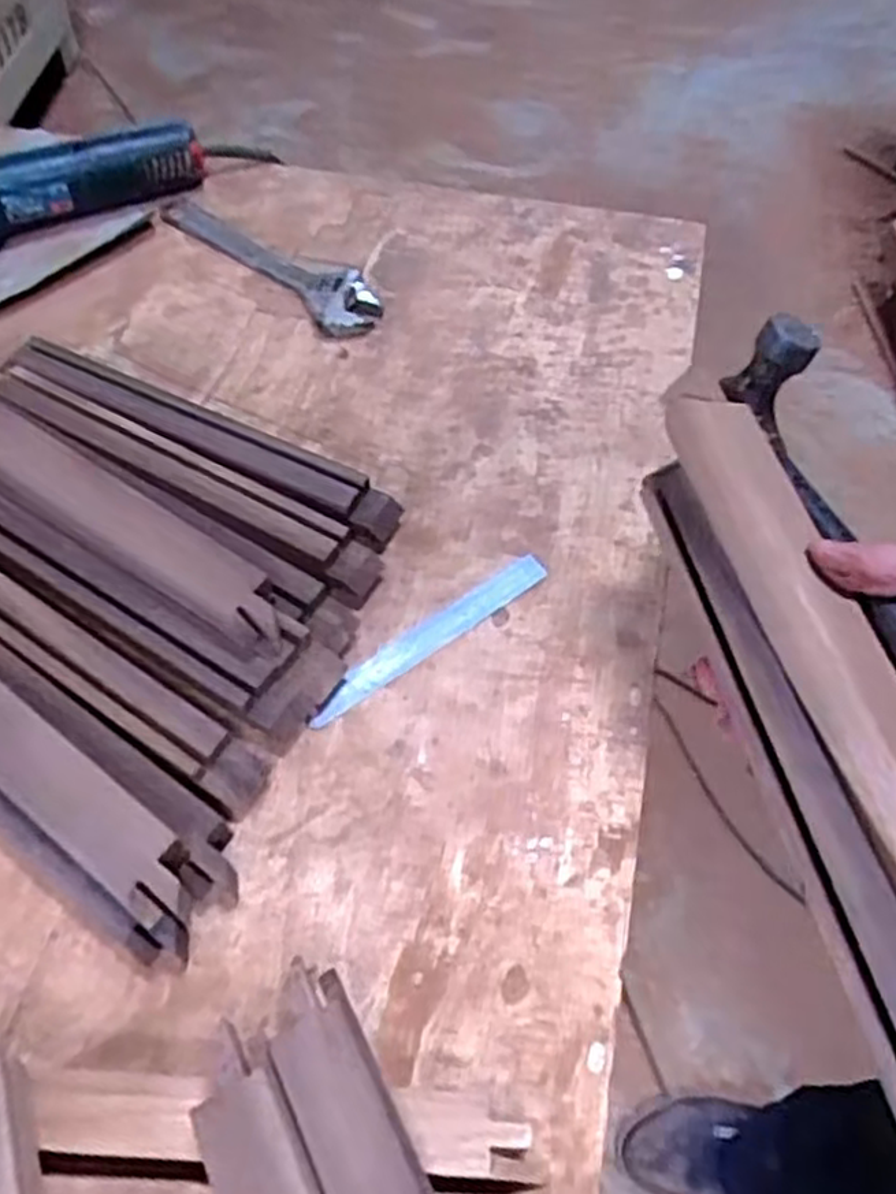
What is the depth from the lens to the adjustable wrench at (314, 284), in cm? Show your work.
Edges: (181, 198), (370, 331)
Actual size across the view ≈ 18.8 cm
Size in pixels = √((370 - 181)² + (331 - 198)²) = 231 px
Focal length ≈ 910 px
Distance = focal length × actual size / size in pixels = 910 × 18.8 / 231 = 74.1 cm
